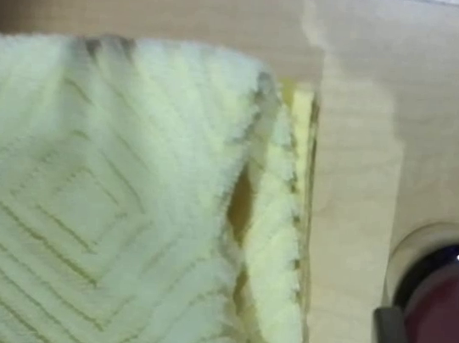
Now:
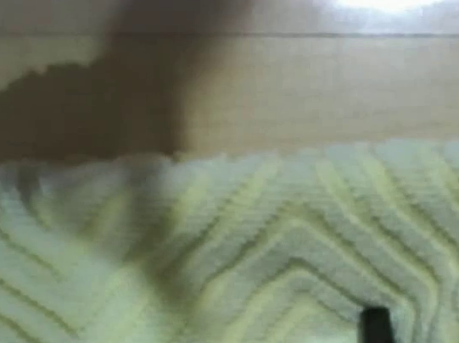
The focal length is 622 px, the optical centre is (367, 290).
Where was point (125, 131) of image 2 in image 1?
[9, 14]
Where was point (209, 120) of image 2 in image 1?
[76, 15]
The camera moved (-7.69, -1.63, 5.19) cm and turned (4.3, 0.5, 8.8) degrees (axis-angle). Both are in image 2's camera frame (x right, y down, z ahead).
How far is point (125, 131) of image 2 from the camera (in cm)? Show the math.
Same point in image 1: (9, 14)
Lens distortion: small
With the camera's turn undone = (9, 14) rotated by (-4.3, -0.5, -8.8) degrees = (-22, 123)
Parallax in x = -22 − 125 = -147 px
Pixels from centre = -22 − 367 = -389 px
Depth = (focal length × move right − pixels from centre × move ahead) / parallax = (622 × (-7.69) − (-389) × 5.19) / (-147) = (-4783.18 − (-2018.91)) / (-147) = -2764.27 / (-147) = 18.8 cm
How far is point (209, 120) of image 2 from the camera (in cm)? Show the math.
Same point in image 1: (76, 15)
Lens distortion: small
With the camera's turn undone = (76, 15) rotated by (-4.3, -0.5, -8.8) degrees = (43, 114)
Parallax in x = 43 − 209 = -166 px
Pixels from centre = 43 − 367 = -324 px
Depth = (focal length × move right − pixels from centre × move ahead) / parallax = (622 × (-7.69) − (-324) × 5.19) / (-166) = (-4783.18 − (-1681.56)) / (-166) = -3101.62 / (-166) = 18.7 cm
